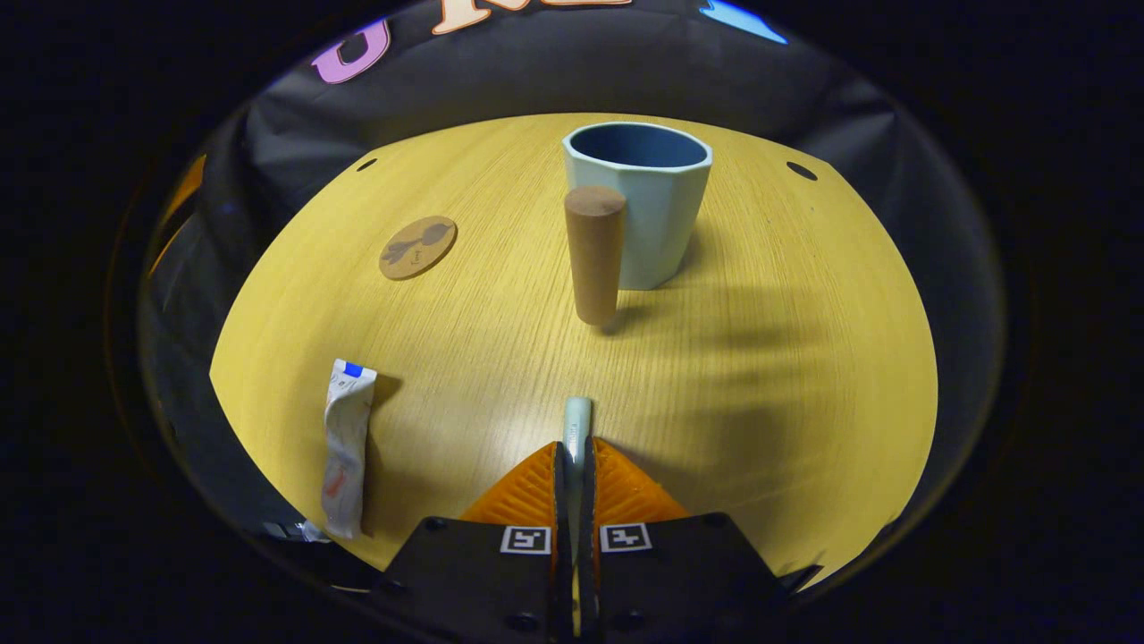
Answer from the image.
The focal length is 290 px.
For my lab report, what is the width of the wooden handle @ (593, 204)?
2.1 centimeters
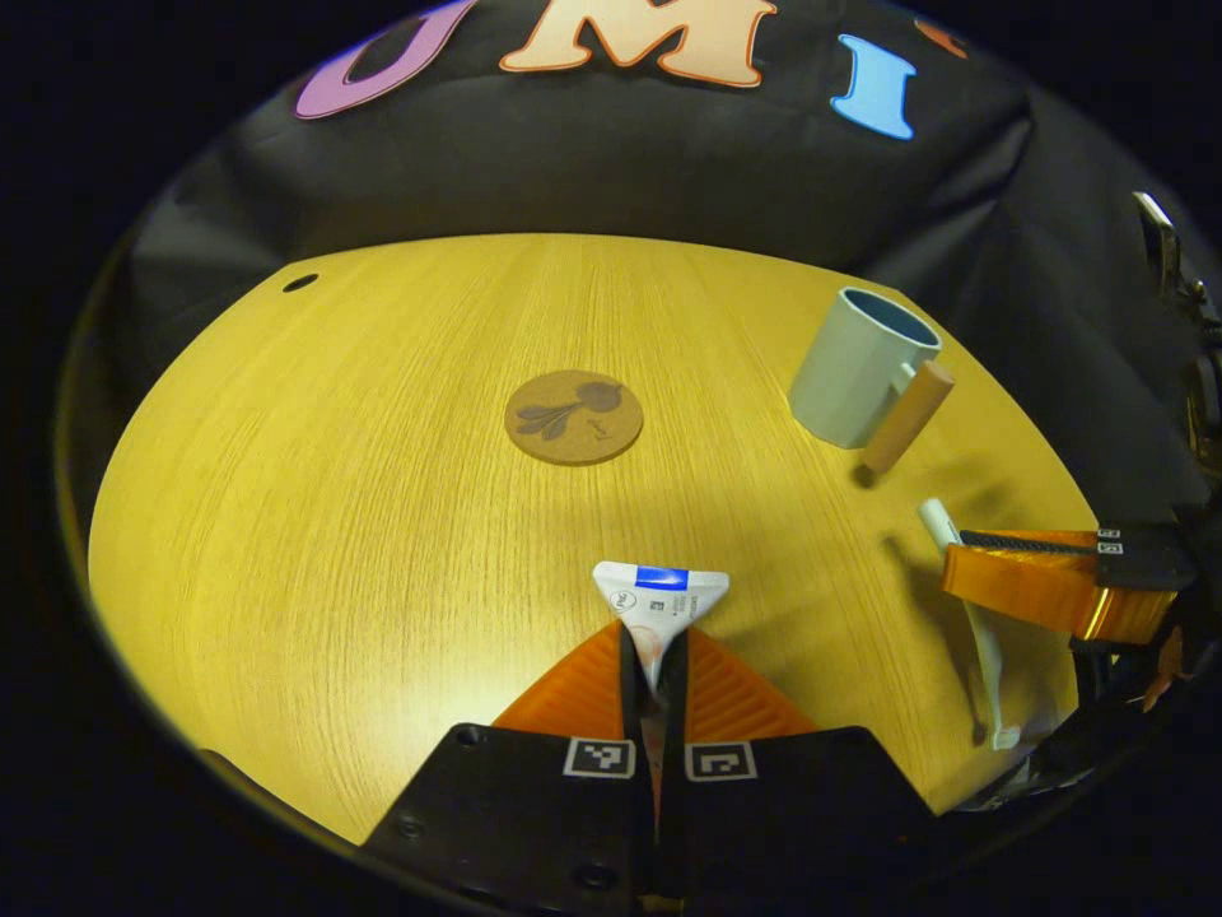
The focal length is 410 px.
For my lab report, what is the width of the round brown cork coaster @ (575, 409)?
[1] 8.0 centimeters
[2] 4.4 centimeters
[1]
